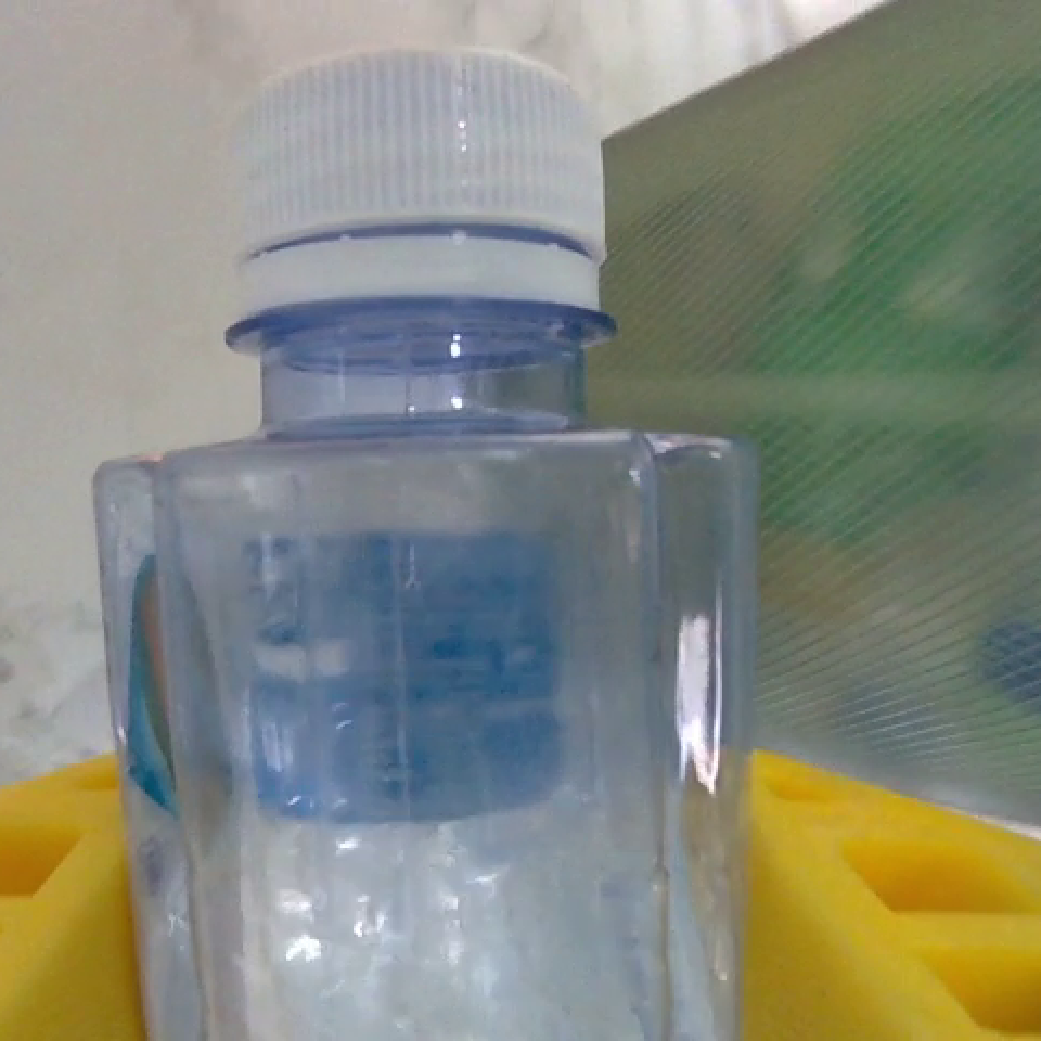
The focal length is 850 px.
### The bottle at (456, 627) — depth? Answer in centimeters. Round it. Tell me briefly.
Approximately 6 centimetres.

### Can the hand, opened 1 centimetre, get around the blue label at (402, 649)?
Nope.

